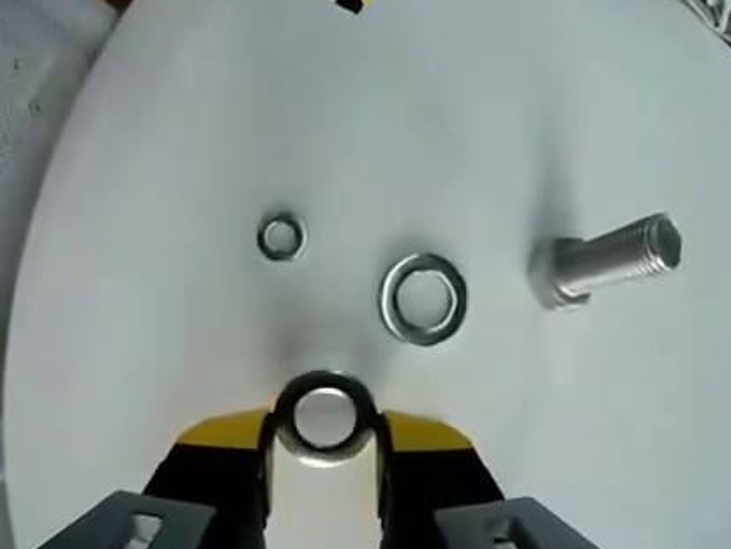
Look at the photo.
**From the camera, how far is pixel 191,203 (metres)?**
0.136m

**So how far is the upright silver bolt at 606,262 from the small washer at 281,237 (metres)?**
0.119m

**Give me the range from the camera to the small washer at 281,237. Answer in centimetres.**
13.8cm

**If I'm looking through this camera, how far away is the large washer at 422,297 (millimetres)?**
142mm

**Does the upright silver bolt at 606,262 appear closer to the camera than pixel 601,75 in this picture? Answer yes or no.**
Yes

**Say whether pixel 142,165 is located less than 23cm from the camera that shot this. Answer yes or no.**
Yes

